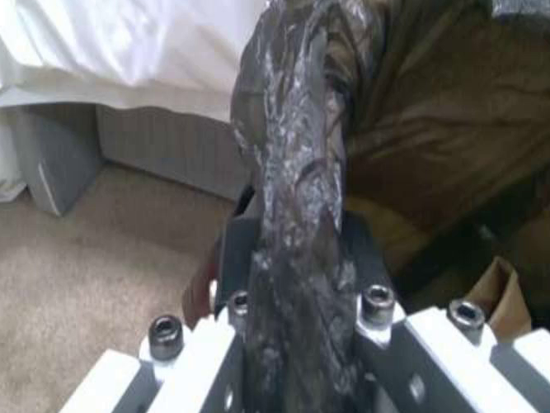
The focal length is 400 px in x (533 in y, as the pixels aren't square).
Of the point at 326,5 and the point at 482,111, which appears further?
the point at 482,111

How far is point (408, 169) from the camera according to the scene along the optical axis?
0.190 m

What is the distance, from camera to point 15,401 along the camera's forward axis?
52.6 centimetres

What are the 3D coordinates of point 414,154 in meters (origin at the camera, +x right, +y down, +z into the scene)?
(0.063, -0.018, 0.184)

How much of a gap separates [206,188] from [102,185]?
0.221 meters

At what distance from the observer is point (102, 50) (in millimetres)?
445

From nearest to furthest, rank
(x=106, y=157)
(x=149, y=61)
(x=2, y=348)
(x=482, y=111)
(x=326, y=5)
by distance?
(x=326, y=5) < (x=482, y=111) < (x=149, y=61) < (x=2, y=348) < (x=106, y=157)

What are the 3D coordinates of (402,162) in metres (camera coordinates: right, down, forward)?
(0.058, -0.015, 0.187)

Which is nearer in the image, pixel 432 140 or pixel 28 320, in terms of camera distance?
pixel 432 140

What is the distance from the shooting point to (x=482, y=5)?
0.459 feet

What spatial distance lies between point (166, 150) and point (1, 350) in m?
0.343

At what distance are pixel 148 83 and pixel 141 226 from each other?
0.998 feet

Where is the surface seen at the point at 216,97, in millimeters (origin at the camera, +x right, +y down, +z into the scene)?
(-67, -93, 453)

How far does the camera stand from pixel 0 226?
0.714 metres

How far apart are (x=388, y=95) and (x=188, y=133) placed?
0.555 m

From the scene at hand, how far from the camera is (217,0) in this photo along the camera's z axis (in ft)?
1.231

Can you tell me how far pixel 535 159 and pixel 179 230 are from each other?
60.3cm

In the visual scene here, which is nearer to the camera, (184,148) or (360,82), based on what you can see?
(360,82)

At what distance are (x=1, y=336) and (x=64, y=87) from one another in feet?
1.003

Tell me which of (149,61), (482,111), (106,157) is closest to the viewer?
(482,111)

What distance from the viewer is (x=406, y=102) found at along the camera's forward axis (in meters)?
0.165

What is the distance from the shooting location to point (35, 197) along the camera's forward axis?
2.345 ft

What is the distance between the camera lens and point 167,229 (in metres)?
0.713
